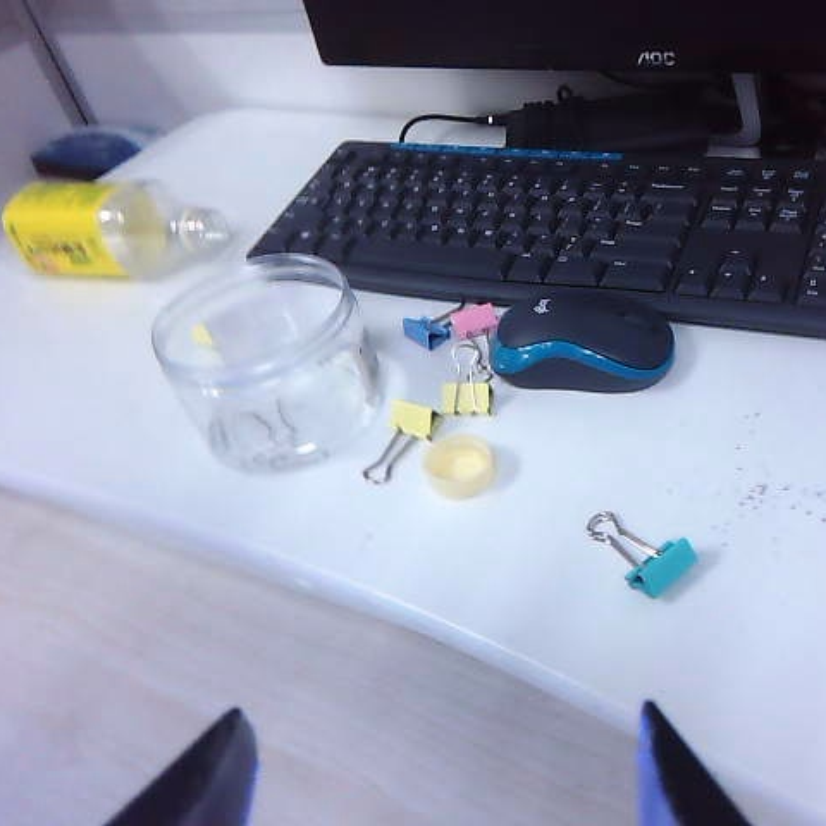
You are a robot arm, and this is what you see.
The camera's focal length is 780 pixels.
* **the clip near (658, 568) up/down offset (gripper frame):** 13.2 cm down.
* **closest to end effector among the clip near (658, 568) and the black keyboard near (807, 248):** The clip.
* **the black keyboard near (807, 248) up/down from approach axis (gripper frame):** 6.8 cm down.
